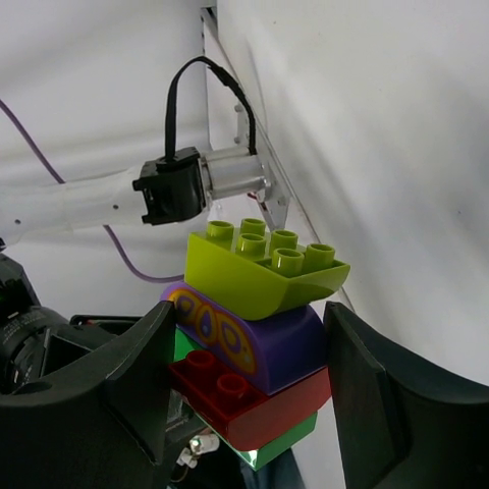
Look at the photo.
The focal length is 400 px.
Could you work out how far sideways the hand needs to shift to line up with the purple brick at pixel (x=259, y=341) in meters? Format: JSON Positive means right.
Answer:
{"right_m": 0.002}
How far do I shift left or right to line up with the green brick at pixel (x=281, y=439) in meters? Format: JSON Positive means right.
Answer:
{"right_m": 0.009}
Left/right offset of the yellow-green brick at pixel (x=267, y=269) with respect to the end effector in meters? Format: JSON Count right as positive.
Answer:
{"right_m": 0.005}
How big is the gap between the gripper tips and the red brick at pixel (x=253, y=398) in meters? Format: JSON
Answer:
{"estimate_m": 0.038}
